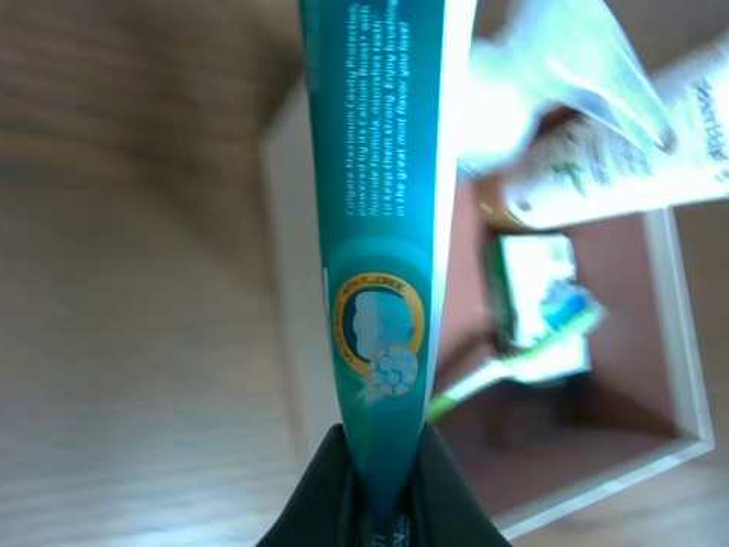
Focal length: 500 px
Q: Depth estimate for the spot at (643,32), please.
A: 16.3 in.
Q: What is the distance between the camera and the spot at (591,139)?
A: 9.2 in.
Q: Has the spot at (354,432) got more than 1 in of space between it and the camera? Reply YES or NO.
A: YES.
